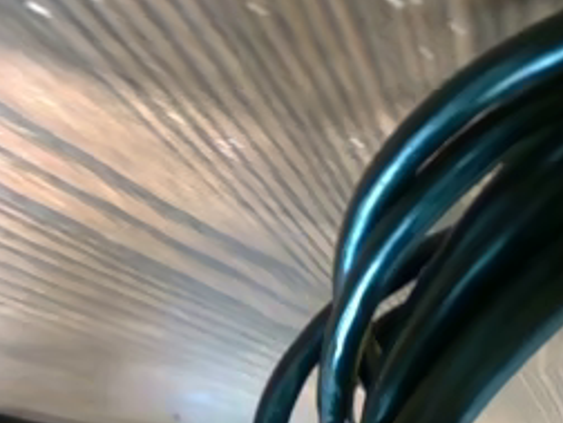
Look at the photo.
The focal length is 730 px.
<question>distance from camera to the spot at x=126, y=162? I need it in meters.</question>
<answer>It's roughly 0.124 m from the lens.</answer>
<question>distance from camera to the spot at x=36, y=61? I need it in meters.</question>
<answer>It's roughly 0.100 m from the lens.</answer>
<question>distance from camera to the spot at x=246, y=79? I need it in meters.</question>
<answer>It's roughly 0.100 m from the lens.</answer>
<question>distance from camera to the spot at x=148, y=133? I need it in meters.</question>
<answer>It's roughly 0.115 m from the lens.</answer>
